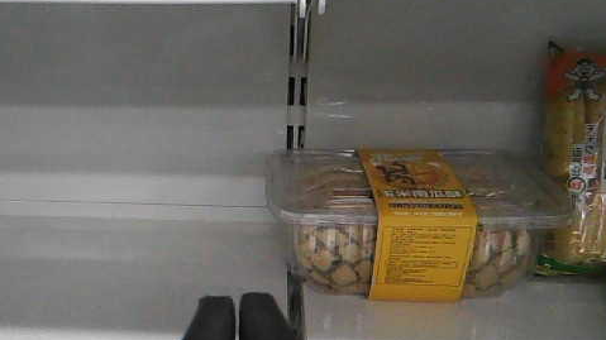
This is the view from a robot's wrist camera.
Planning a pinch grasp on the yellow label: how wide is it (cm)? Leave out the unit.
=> 7.2
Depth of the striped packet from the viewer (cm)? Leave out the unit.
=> 52.4
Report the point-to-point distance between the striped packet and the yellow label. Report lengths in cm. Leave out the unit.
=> 18.3
